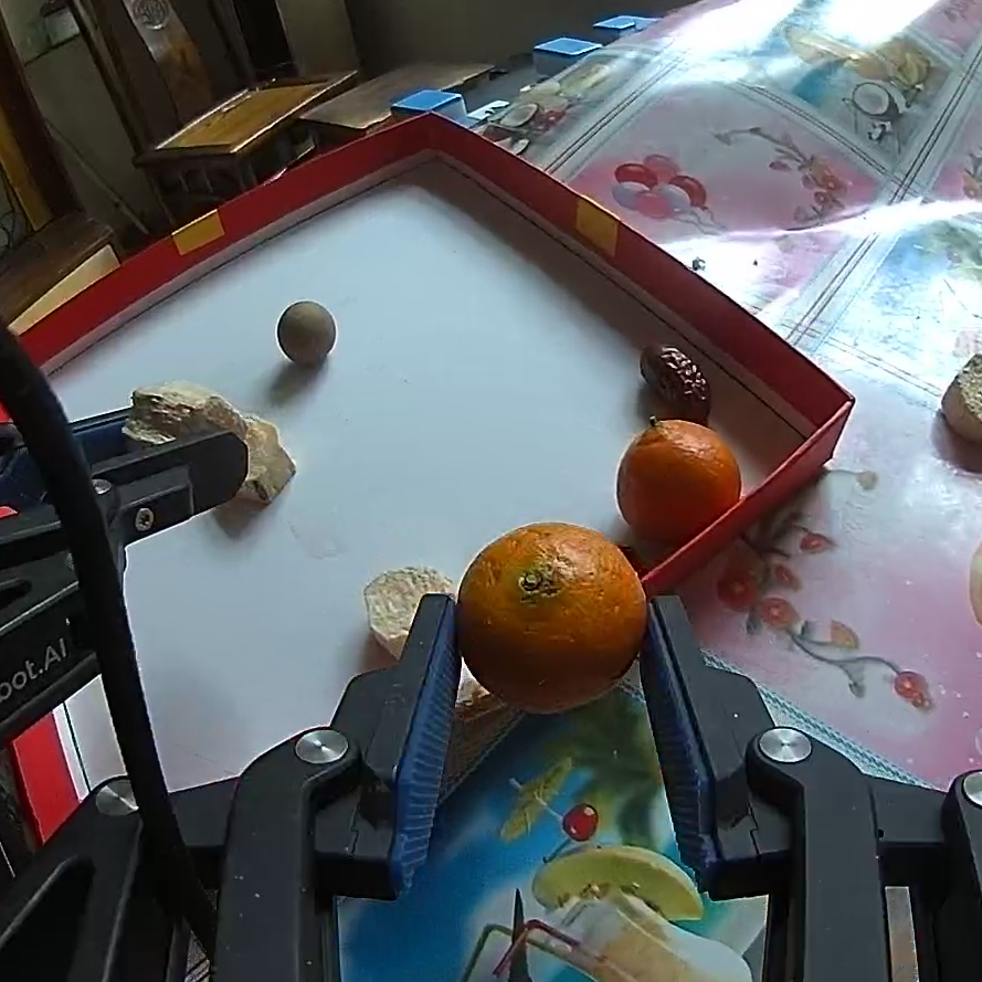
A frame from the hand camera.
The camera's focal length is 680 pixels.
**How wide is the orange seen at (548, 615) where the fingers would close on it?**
I'd put it at 3.3 cm.

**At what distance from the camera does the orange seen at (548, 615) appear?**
Estimated at 10.8 cm.

